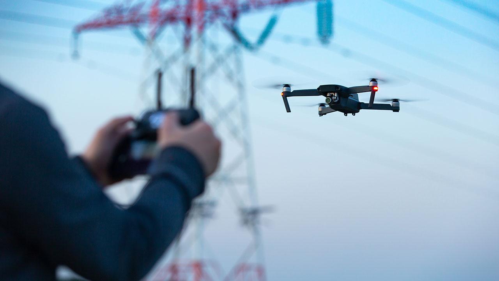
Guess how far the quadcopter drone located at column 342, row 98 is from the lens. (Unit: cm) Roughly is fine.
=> 226 cm
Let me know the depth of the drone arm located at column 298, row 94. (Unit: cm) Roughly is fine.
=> 232 cm
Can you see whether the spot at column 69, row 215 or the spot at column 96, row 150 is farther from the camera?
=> The spot at column 96, row 150
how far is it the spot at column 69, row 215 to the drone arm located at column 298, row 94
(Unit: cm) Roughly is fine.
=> 62 cm
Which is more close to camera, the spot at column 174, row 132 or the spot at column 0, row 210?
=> The spot at column 0, row 210
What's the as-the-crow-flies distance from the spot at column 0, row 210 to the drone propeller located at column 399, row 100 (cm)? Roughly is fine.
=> 98 cm
